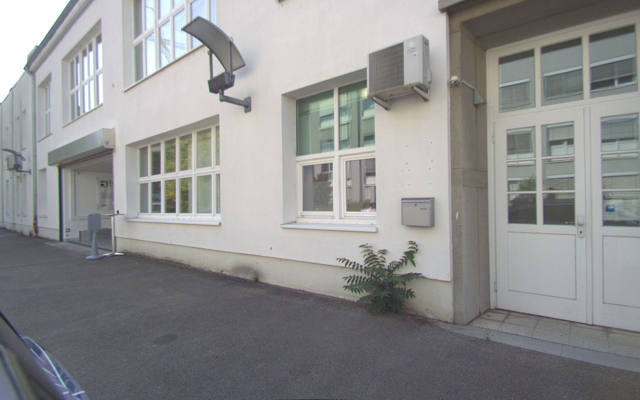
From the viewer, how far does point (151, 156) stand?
30.8 feet

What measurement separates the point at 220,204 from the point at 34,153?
16.6m

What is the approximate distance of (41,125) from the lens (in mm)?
17055

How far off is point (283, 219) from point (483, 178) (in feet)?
9.69

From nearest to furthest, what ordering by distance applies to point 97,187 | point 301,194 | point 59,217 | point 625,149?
1. point 625,149
2. point 301,194
3. point 59,217
4. point 97,187

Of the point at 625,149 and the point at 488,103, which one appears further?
the point at 488,103

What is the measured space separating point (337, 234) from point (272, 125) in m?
2.15

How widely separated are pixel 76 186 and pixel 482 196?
54.4 ft

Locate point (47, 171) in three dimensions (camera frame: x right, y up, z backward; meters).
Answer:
(-13.72, 1.36, -17.09)

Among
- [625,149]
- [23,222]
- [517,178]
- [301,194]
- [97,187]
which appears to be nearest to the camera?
[625,149]

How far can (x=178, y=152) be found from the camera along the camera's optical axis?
10.1m

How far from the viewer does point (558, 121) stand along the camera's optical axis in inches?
146

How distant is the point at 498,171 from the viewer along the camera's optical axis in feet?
13.6

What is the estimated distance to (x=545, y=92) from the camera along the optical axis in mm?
3791

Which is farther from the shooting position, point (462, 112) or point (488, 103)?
point (488, 103)

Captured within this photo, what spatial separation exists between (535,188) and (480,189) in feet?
2.26

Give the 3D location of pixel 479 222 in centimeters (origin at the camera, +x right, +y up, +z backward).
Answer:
(195, -27, -393)

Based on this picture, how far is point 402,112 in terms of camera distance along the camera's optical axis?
13.3 feet

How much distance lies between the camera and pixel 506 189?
4082mm

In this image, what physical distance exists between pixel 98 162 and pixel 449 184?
41.7ft

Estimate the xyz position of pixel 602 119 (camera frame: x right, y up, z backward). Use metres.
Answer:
(3.04, 0.81, -3.52)

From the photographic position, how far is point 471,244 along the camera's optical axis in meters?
3.70

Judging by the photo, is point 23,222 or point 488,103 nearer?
point 488,103
